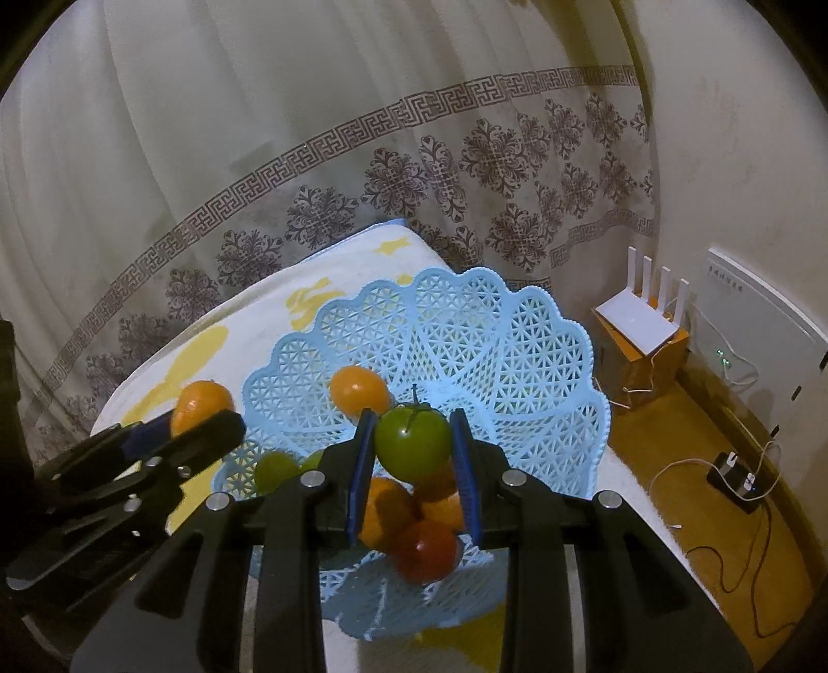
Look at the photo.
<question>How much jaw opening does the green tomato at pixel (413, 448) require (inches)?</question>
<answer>roughly 1.1 inches</answer>
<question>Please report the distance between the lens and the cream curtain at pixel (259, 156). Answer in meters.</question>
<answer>That's 0.435 meters.</answer>
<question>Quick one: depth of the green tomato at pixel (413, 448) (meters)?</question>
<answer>It's 0.106 meters away.</answer>
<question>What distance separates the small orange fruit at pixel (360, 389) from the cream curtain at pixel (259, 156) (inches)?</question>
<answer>Straight line: 18.8 inches.</answer>
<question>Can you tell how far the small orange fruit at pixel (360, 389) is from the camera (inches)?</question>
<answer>The camera is 7.8 inches from the small orange fruit at pixel (360, 389).</answer>
